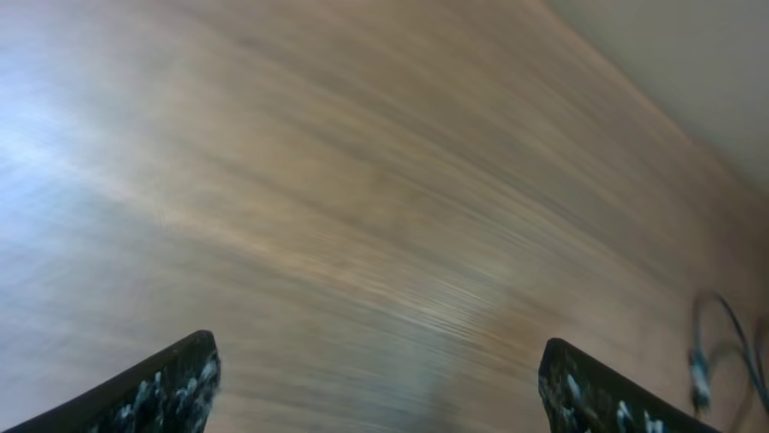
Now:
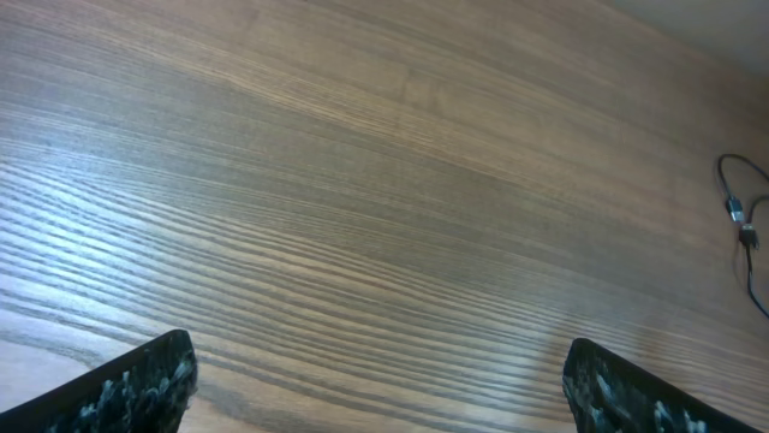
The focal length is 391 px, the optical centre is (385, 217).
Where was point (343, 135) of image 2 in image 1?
[261, 278]
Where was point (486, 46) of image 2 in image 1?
[484, 140]
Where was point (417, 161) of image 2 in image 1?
[357, 317]
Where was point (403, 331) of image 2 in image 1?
out of view
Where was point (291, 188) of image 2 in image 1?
hidden
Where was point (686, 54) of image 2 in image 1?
[699, 162]
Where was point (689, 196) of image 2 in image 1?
[657, 348]
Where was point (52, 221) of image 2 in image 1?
out of view
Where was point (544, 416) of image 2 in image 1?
out of view
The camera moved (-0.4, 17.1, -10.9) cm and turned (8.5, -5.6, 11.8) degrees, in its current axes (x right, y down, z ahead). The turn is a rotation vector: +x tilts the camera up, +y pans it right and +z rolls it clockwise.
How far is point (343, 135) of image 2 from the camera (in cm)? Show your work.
Match in image 1: (261, 278)
Lens distortion: small
Without the rotation = (261, 278) rotated by (-8.5, 5.6, -11.8) degrees = (319, 358)
Shift in y = 358 - 135 = 223 px
Pixels from centre = 358 - 217 = 141 px
Depth = (focal length * move down - pixels from centre * move ahead) / shift = (391 * 17.1 - 141 * (-10.9)) / 223 = (6686.1 - (-1536.9)) / 223 = 8223 / 223 = 36.9 cm
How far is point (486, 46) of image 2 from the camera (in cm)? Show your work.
Match in image 1: (484, 140)
Lens distortion: small
Without the rotation = (484, 140) rotated by (-8.5, 5.6, -11.8) degrees = (511, 175)
Shift in y = 175 - 46 = 129 px
Pixels from centre = 175 - 217 = -42 px
Depth = (focal length * move down - pixels from centre * move ahead) / shift = (391 * 17.1 - (-42) * (-10.9)) / 129 = (6686.1 - 457.8) / 129 = 6228.3 / 129 = 48.3 cm
